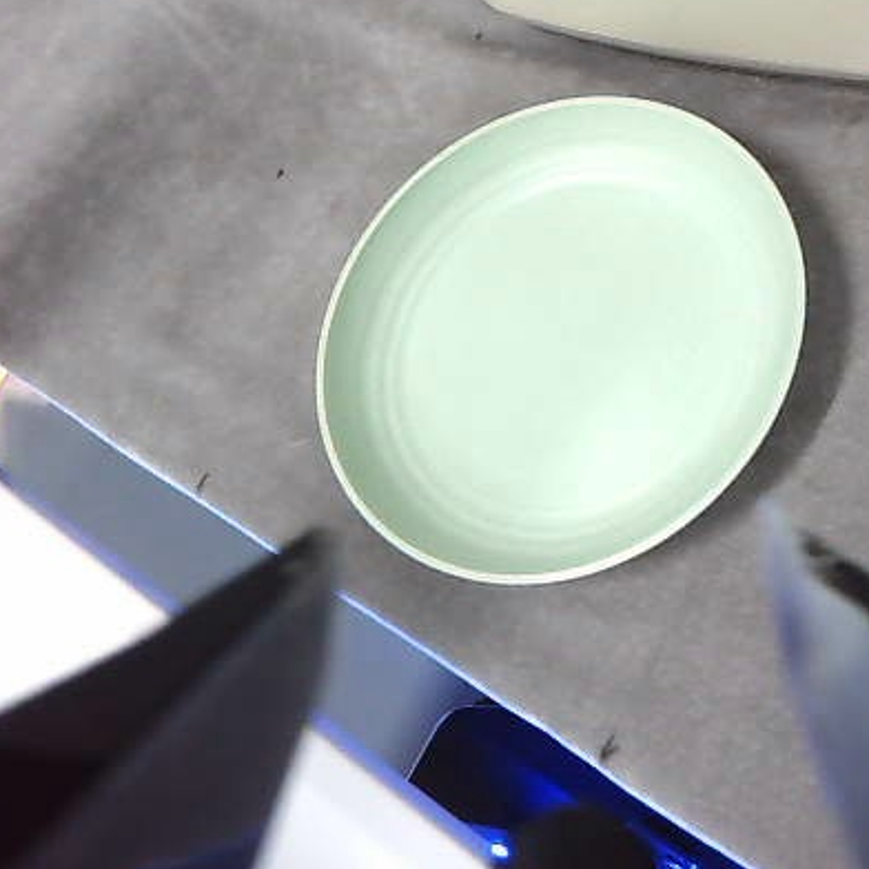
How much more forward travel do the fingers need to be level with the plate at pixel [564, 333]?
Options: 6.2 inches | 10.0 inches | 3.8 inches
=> 10.0 inches
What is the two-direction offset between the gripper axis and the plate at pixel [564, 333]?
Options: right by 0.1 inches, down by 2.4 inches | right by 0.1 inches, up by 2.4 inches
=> right by 0.1 inches, down by 2.4 inches
